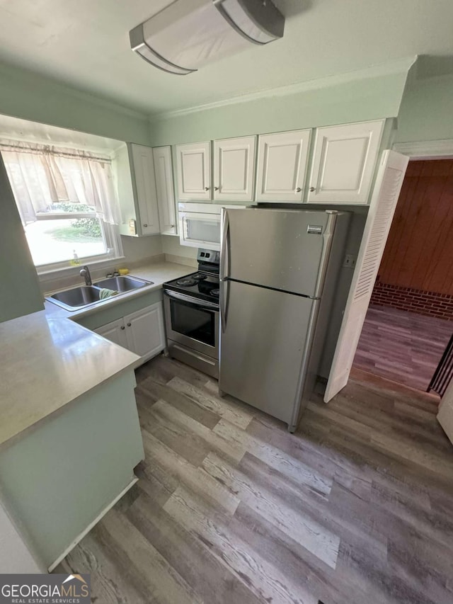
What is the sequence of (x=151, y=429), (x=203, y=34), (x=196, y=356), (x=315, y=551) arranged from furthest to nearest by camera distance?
(x=196, y=356) > (x=151, y=429) > (x=315, y=551) > (x=203, y=34)

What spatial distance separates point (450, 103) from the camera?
147cm

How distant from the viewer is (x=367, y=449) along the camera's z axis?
68.8 inches

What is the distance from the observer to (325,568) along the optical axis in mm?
1171

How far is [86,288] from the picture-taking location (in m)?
2.28

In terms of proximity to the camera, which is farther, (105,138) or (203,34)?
(105,138)

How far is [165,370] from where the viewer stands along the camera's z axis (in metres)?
2.46

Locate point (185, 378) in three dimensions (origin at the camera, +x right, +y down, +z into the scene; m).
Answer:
(-0.42, 0.77, 2.38)

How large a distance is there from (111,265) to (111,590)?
2.38 meters

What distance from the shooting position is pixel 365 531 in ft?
4.30

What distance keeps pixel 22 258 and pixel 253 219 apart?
1392 mm

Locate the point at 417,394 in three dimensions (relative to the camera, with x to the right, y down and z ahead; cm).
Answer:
(183, 89, 225)

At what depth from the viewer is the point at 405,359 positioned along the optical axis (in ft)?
9.24

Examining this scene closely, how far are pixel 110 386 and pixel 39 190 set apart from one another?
6.05ft

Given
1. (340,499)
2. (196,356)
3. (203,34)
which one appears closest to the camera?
(203,34)

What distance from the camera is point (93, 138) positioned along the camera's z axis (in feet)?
6.69

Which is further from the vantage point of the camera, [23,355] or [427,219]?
[427,219]

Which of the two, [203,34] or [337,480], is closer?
[203,34]

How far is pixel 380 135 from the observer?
4.70 feet

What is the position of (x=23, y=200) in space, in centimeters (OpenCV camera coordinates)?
(-162, -81, 188)

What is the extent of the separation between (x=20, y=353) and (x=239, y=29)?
1.80 m

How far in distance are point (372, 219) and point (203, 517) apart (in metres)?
2.10

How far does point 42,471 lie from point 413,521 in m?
1.95
